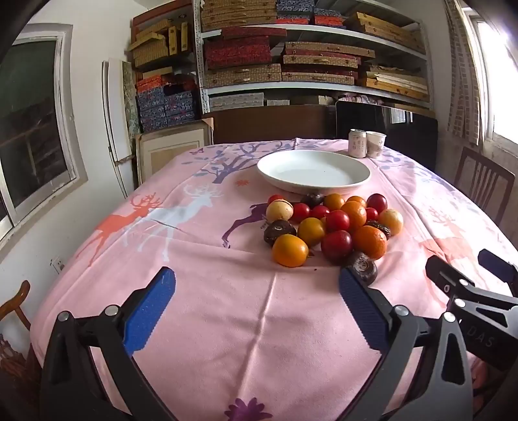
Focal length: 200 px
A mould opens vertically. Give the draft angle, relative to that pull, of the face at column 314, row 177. approx. 87°
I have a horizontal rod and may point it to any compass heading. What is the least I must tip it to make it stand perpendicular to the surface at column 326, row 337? approx. 90°
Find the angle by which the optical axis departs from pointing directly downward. approx. 60°
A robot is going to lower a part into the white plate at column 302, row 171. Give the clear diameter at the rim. approx. 10in
